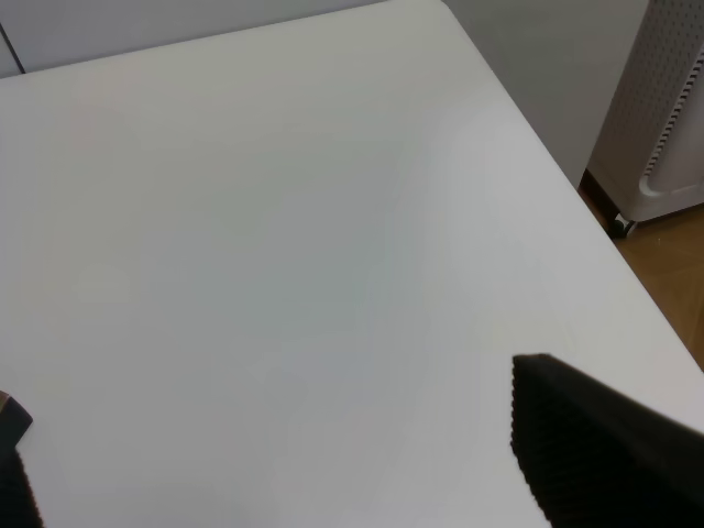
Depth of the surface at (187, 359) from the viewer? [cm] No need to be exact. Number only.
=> 43
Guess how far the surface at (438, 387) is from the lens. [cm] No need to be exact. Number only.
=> 42
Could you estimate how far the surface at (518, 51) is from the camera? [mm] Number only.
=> 811
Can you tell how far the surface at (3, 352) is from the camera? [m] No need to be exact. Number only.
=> 0.42
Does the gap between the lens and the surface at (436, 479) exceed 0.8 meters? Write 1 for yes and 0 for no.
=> 0
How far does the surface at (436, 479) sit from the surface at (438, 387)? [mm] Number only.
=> 58
